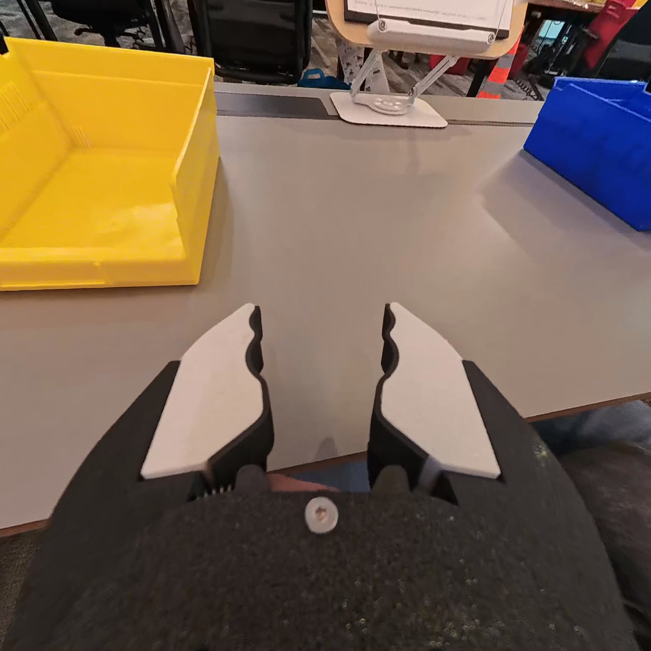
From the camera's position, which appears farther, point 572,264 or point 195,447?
point 572,264

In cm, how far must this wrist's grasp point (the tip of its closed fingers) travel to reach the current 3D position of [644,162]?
52.9

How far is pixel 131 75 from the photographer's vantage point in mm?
325

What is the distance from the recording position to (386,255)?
0.31 metres

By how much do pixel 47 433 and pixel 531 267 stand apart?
0.47 meters

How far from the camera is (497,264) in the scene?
318 mm

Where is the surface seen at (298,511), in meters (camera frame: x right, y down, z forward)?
(-0.005, 0.034, 0.050)

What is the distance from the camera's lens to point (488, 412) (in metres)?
0.07

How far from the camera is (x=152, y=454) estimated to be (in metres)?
0.06

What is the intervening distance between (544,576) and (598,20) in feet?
11.24

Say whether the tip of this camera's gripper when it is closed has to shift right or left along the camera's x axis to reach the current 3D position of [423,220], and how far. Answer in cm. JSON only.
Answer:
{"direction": "right", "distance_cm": 12.9}

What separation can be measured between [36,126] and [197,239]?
27.5 centimetres

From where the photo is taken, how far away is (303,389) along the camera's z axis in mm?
209

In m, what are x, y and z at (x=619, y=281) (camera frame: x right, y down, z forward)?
(0.345, -0.052, 0.321)

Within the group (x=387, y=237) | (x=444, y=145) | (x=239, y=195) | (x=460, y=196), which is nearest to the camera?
(x=387, y=237)

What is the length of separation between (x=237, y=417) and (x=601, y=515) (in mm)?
268

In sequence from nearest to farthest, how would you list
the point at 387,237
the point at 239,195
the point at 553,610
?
the point at 553,610 → the point at 387,237 → the point at 239,195

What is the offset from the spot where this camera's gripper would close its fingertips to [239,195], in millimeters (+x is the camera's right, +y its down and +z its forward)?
(-108, -157, 207)

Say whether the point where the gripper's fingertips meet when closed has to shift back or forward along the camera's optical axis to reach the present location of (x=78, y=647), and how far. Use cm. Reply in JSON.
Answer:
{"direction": "back", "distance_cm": 10.7}

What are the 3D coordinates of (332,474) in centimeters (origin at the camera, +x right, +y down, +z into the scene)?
(0.4, 10.0, 18.3)

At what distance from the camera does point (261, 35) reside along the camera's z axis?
134.5 centimetres

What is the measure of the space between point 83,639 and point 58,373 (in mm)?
226

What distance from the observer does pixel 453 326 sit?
0.848 ft

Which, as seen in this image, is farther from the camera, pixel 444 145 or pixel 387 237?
pixel 444 145

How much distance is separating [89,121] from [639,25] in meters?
3.18

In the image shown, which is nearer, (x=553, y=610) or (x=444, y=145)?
(x=553, y=610)

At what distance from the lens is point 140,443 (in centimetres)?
6.5
